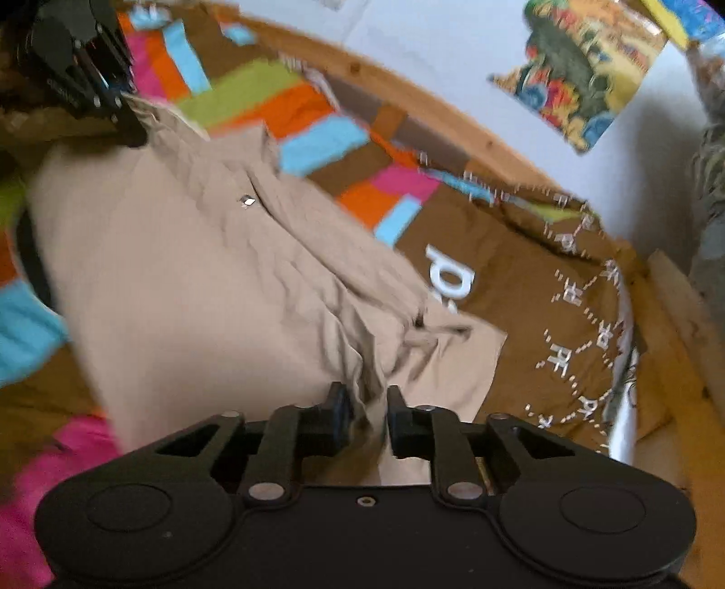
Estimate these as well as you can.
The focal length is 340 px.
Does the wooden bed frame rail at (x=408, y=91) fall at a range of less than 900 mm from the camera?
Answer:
Yes.
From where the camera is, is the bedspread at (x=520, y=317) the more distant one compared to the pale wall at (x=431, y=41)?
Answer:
No.
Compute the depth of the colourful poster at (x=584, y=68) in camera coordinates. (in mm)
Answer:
392 mm.
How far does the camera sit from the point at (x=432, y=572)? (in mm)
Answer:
37 mm.
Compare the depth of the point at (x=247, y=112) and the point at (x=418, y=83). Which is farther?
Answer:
The point at (x=418, y=83).
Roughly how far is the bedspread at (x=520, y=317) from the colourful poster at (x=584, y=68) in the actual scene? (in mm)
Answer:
495 mm.
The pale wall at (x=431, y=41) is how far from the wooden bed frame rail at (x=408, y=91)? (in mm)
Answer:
137 mm.
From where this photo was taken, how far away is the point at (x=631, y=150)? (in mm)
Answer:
434 mm.
